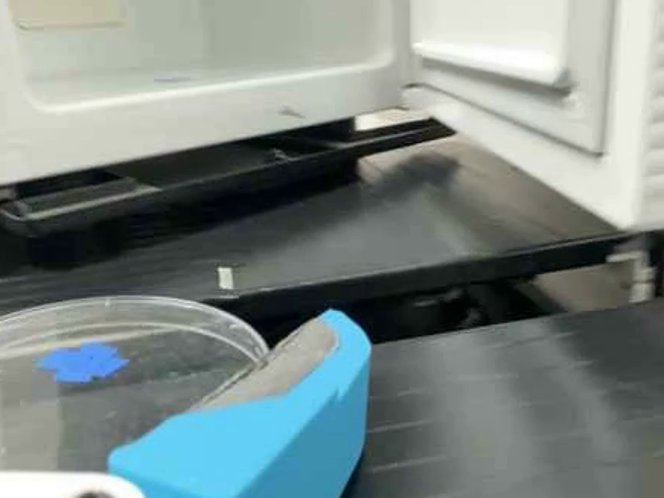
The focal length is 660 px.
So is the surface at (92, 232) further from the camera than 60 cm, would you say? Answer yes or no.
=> no
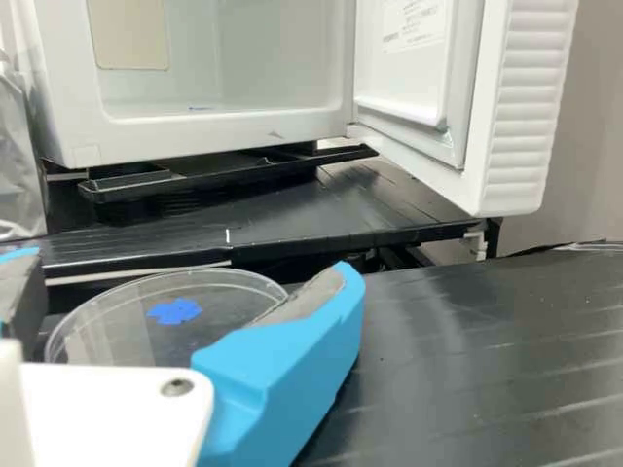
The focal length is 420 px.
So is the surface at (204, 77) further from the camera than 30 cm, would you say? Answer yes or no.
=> yes
